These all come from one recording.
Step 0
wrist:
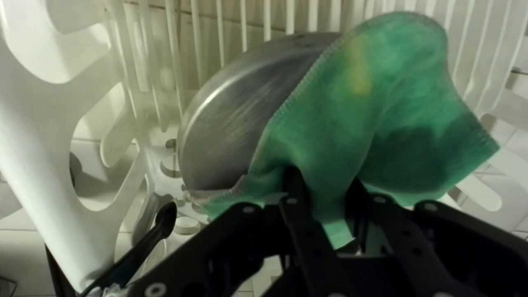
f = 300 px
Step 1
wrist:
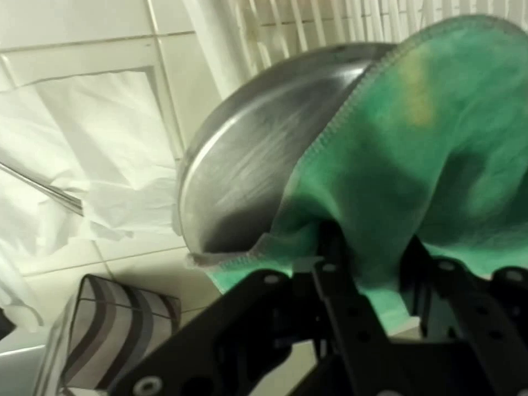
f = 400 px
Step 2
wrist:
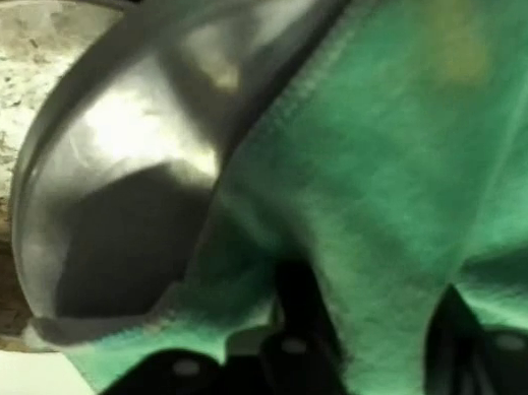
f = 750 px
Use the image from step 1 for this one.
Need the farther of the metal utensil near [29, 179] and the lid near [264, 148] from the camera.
metal utensil
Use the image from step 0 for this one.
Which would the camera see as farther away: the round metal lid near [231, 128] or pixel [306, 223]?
round metal lid near [231, 128]
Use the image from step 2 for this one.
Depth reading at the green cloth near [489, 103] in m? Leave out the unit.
0.132
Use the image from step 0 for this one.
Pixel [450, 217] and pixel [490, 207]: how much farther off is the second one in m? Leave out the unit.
0.138
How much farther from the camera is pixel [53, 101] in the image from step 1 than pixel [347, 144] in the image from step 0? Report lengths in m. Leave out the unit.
0.203
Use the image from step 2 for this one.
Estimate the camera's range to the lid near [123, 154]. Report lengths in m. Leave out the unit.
0.149
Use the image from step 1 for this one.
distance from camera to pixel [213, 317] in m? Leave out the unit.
0.103
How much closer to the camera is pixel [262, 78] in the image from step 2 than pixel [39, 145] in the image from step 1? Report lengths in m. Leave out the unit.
0.220
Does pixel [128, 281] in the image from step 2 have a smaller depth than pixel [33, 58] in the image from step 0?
yes
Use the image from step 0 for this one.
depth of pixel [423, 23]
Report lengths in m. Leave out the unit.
0.118
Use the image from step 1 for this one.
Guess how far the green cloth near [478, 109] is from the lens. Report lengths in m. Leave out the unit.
0.122
